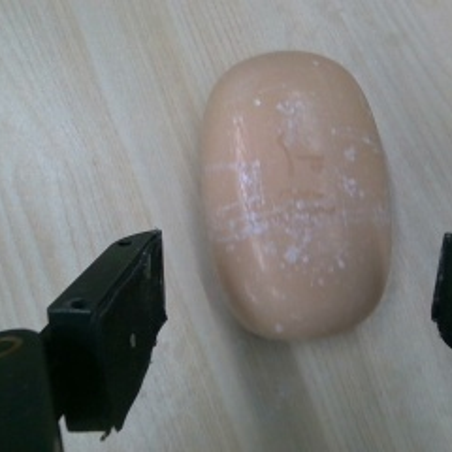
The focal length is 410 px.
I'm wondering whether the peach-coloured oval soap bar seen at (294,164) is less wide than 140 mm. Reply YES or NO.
YES
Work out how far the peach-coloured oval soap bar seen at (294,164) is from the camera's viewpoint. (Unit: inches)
Estimated at 4.7 in.
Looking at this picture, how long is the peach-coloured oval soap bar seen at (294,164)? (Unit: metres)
My estimate is 0.088 m.
